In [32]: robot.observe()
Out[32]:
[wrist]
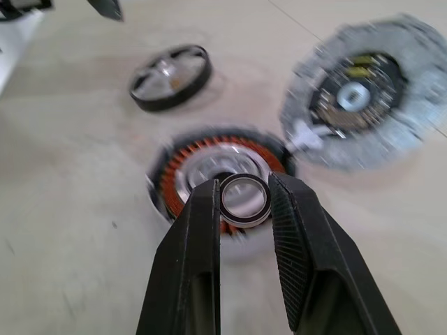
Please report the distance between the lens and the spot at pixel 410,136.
Approximately 12.9 cm.
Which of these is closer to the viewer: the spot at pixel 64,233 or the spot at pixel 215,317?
I'd say the spot at pixel 215,317.
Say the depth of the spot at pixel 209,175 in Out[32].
Approximately 17.3 cm.
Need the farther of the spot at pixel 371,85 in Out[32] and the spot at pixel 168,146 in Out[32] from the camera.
The spot at pixel 168,146 in Out[32] lies farther out.
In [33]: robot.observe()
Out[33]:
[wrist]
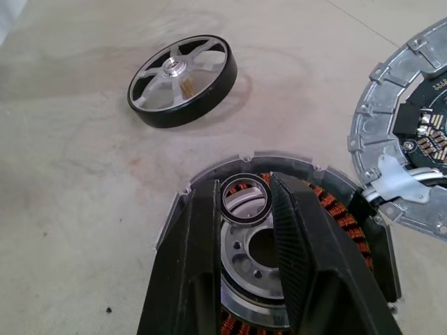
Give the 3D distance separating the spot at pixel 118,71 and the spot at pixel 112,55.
Roughly 3.8 cm.
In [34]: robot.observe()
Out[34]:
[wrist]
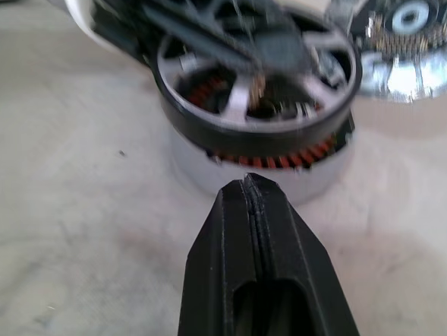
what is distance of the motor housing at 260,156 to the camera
The camera is 11.4 cm from the motor housing at 260,156.
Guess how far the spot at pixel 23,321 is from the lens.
Depth: 10.5 cm.
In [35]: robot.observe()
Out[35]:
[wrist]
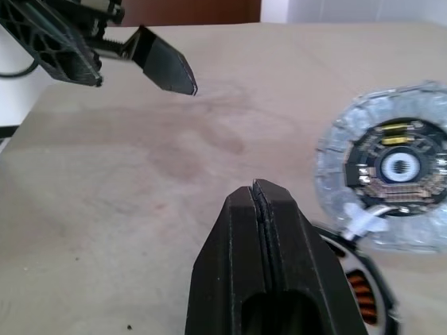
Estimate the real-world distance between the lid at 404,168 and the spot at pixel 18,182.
Estimated: 28.7 cm.
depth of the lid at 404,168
The camera is 17.0 cm from the lid at 404,168.
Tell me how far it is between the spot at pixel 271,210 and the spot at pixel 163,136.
The distance is about 25.8 cm.
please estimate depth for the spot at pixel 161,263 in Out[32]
Somewhere near 6.3 cm.
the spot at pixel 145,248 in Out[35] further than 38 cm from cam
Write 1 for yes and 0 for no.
0
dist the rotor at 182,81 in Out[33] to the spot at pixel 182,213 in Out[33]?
They're about 13.9 cm apart.
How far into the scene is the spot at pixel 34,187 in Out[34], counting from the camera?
I'd estimate 14.3 cm.
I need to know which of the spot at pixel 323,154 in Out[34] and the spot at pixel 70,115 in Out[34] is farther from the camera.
The spot at pixel 70,115 in Out[34], by depth.
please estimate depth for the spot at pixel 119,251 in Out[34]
It's 12.4 cm away.
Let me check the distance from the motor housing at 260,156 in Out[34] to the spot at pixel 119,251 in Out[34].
Best guess: 7.0 cm.
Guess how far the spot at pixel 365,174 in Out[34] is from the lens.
Estimated at 16.1 cm.
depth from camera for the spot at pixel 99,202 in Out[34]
Roughly 13.9 cm.
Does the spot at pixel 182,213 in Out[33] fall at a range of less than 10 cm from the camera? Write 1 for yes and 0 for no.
1
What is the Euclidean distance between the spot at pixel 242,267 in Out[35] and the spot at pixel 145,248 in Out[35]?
roughly 16.0 cm
